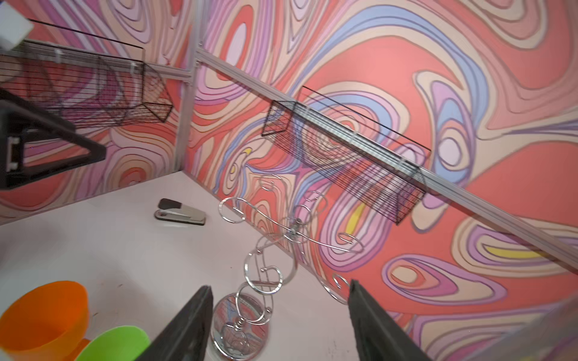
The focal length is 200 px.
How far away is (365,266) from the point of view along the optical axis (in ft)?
2.181

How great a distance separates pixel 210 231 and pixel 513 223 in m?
0.798

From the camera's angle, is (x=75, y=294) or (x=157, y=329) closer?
(x=75, y=294)

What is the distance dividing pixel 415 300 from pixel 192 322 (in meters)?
0.767

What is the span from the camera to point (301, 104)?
58.8cm

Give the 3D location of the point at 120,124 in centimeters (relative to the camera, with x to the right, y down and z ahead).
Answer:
(-50.1, -16.8, 64.8)

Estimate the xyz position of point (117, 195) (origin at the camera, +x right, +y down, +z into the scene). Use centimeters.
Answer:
(-53.4, 4.9, 67.6)

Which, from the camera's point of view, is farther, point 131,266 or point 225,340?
point 131,266

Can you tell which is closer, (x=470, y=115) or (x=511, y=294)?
(x=470, y=115)

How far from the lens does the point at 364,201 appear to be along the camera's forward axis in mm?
620

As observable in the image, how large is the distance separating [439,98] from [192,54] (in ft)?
2.549

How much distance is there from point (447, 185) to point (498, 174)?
105 millimetres

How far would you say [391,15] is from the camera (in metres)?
0.489

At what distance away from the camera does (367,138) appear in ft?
1.757

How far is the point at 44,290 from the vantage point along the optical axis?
30.2 centimetres

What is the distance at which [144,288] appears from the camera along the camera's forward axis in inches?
19.25

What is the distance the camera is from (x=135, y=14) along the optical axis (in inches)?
21.69
